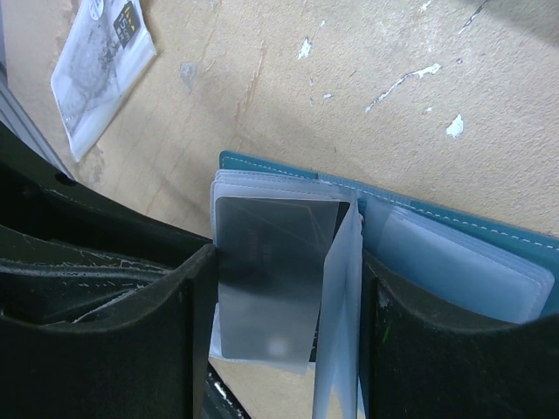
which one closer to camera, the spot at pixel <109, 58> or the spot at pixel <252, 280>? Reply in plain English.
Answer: The spot at pixel <252, 280>, it seems.
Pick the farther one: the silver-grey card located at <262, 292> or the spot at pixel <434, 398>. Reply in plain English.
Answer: It would be the silver-grey card located at <262, 292>.
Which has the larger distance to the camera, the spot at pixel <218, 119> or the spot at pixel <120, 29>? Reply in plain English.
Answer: It's the spot at pixel <120, 29>.
